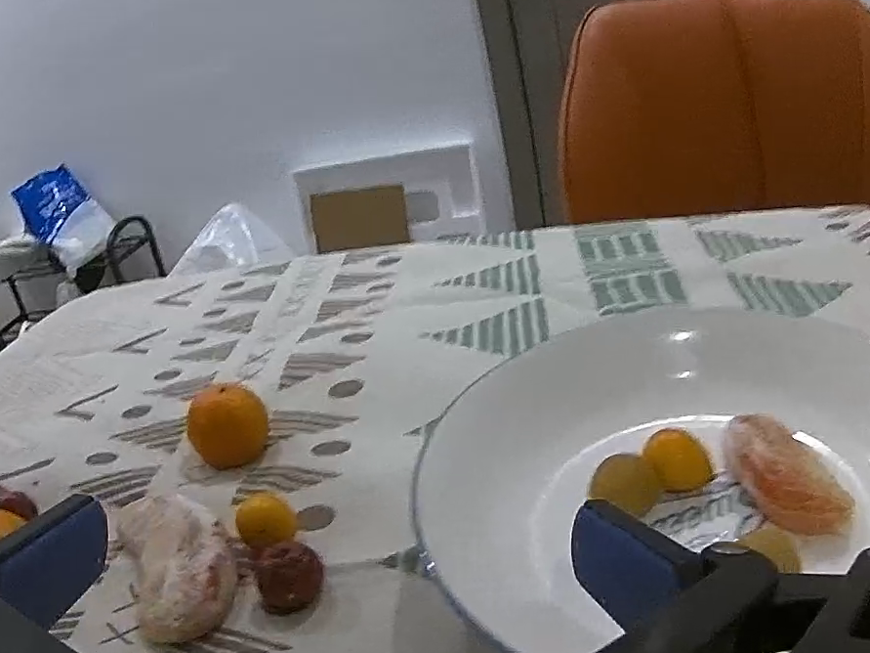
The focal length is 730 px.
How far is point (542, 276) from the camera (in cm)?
45.3
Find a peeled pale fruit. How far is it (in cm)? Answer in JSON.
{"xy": [184, 568], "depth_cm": 26.4}
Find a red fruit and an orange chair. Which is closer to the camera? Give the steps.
Red fruit: pixel (291, 575), depth ≈ 25.1 cm
Orange chair: pixel (760, 104), depth ≈ 67.6 cm
Compare the depths: 25.1 < 67.6
Answer: red fruit
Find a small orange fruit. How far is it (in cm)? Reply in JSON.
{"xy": [677, 457], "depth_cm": 24.2}
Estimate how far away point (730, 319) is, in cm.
29.0
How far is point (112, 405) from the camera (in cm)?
42.9
